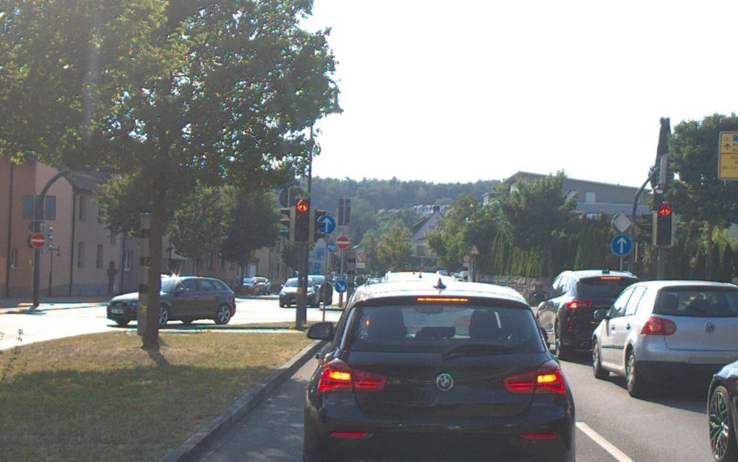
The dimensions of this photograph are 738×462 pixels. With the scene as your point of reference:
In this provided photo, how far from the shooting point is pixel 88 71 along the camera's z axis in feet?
26.2

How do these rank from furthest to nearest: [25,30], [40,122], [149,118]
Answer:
1. [149,118]
2. [40,122]
3. [25,30]

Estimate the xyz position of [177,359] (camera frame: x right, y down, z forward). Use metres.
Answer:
(-3.10, 1.99, 17.79)

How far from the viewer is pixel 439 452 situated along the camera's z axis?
6.38 metres

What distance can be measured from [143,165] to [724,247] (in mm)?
46416

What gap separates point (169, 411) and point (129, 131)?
8743 millimetres

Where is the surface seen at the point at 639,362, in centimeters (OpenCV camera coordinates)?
(345, 159, 1367)

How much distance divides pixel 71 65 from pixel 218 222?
71.4 m

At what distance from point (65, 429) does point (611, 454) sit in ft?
15.3

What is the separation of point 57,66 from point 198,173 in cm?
894

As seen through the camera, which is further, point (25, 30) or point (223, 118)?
point (223, 118)

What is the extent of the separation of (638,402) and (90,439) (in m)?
6.97

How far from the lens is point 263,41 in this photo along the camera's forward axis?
18728 mm

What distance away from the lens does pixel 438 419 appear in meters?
6.43

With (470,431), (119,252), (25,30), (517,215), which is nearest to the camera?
(470,431)

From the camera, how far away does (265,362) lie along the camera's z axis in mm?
16871

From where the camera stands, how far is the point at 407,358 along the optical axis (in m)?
6.50

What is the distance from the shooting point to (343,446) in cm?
646

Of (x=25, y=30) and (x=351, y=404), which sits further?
(x=25, y=30)

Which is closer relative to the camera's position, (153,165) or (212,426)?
(212,426)

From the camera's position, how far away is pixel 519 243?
63610mm

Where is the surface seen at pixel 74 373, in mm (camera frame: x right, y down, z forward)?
(-4025, 1859, 15024)

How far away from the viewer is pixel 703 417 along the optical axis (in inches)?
467
